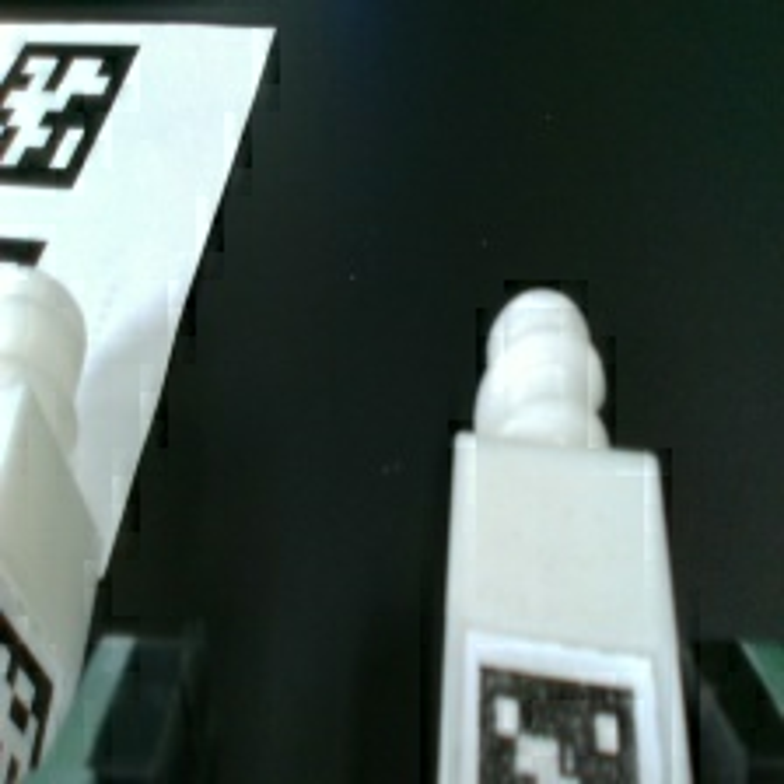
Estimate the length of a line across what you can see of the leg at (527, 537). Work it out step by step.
True size ≈ 3.2 cm
Opposite edges: (453, 537), (666, 537)
Size in the image = 666 - 453 = 213 px
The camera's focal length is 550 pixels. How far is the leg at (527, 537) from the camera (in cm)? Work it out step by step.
Distance from the camera = focal length * true size / size in the image = 550 * 3.2 / 213 = 8.3 cm
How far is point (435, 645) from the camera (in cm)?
11.1
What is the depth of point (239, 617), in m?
0.116
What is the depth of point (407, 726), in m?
0.105
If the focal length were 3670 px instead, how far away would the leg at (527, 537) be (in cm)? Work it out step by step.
Distance from the camera = focal length * true size / size in the image = 3670 * 3.2 / 213 = 55.1 cm
